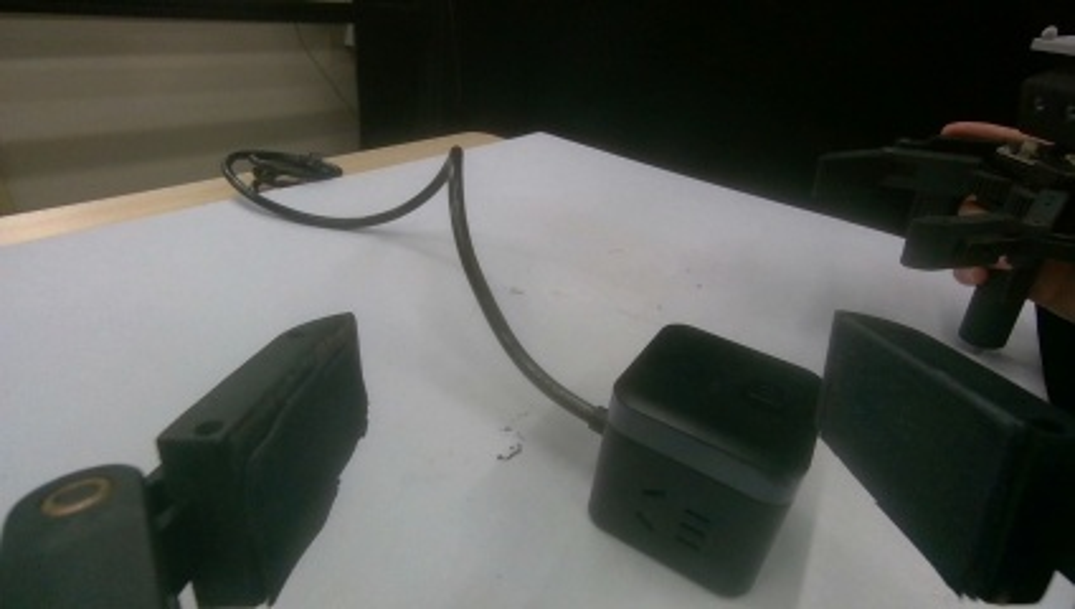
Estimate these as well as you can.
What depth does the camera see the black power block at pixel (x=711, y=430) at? 16 centimeters
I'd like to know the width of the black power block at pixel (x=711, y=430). 6 centimeters
